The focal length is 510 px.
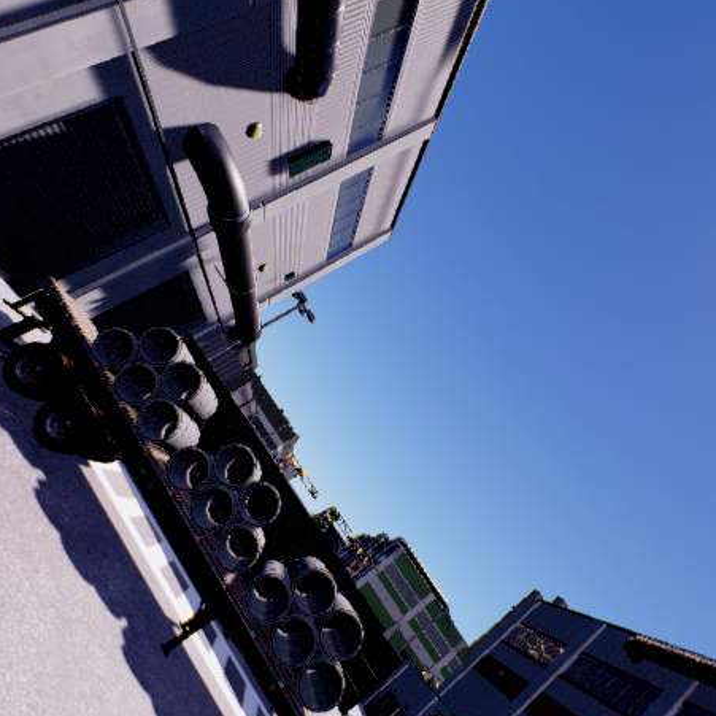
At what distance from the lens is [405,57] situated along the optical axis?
48.3 ft

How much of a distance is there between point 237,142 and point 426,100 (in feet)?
24.9

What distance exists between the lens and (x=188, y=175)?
13.6 m

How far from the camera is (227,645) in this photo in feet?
45.5

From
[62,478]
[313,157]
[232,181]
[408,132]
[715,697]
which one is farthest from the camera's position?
[715,697]

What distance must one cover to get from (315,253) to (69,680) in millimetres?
19452

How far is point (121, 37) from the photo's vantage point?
8982 millimetres

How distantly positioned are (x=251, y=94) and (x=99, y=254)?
621cm

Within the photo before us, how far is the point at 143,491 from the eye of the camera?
402 inches

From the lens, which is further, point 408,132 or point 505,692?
point 505,692

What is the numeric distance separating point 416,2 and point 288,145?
16.6 feet

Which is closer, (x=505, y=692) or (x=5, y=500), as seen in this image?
(x=5, y=500)

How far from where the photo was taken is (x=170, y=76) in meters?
10.6

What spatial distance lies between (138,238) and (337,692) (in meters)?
12.4

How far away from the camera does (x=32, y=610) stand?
6.21m

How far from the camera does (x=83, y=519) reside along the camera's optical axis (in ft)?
31.0

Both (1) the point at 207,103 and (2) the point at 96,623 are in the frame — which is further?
(1) the point at 207,103

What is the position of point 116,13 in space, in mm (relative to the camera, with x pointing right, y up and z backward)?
(-4088, 5856, -8570)

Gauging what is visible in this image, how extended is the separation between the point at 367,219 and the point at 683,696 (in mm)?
25362

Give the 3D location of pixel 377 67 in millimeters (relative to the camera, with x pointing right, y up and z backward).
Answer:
(554, 8442, -14543)

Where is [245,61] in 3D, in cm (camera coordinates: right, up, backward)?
(-253, 670, -1135)

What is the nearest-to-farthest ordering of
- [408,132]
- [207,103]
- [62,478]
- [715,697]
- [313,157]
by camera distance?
[62,478], [207,103], [313,157], [408,132], [715,697]

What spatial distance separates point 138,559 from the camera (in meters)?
11.1
